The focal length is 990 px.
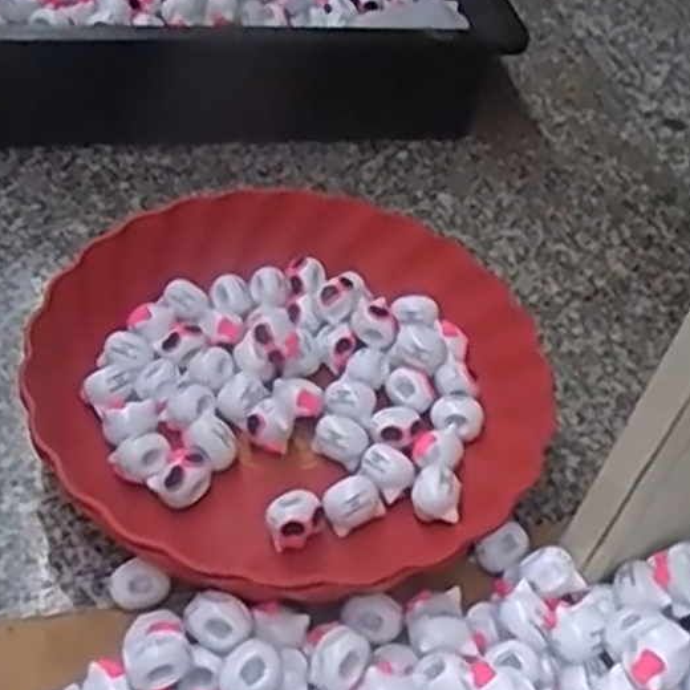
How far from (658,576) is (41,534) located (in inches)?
10.33

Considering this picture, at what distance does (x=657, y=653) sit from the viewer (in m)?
0.365

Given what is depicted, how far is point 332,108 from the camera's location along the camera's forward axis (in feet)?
2.087

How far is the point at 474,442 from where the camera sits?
0.491 m

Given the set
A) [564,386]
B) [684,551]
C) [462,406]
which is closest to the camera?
[684,551]

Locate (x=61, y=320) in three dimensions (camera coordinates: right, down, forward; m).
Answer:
(-0.138, -0.012, 0.474)

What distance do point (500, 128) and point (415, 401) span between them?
0.905ft

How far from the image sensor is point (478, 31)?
23.63 inches

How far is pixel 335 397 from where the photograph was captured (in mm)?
486

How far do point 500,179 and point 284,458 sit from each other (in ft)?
0.915

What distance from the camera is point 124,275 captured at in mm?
506

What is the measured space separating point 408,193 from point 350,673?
1.128 feet

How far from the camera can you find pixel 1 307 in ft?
1.726

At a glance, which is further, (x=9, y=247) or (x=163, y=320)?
(x=9, y=247)

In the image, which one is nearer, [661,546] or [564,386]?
[661,546]

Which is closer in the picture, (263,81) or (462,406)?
(462,406)

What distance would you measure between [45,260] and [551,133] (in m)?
0.366

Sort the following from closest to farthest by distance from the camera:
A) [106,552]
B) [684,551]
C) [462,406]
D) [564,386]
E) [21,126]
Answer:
[684,551]
[106,552]
[462,406]
[564,386]
[21,126]

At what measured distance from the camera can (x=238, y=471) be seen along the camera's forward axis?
1.546ft

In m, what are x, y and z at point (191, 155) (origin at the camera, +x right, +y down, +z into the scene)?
(-0.100, -0.123, 0.630)

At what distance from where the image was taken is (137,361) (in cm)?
48.1

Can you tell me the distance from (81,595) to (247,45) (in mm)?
332

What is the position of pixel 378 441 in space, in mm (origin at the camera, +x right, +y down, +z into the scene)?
(16, 45, 475)
